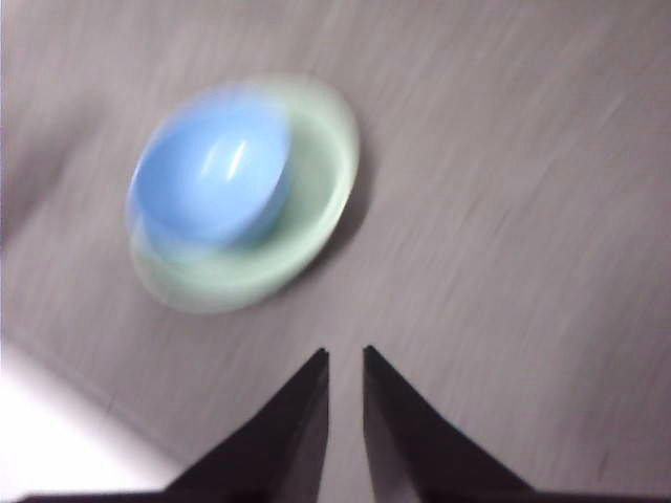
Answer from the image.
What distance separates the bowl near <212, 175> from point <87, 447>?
9.4 inches.
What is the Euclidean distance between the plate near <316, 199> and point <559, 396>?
9.1 inches.
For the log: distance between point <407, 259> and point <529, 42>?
9.4 inches.
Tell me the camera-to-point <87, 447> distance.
14.0 inches.
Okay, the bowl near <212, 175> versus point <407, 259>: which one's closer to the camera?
Point <407, 259>.
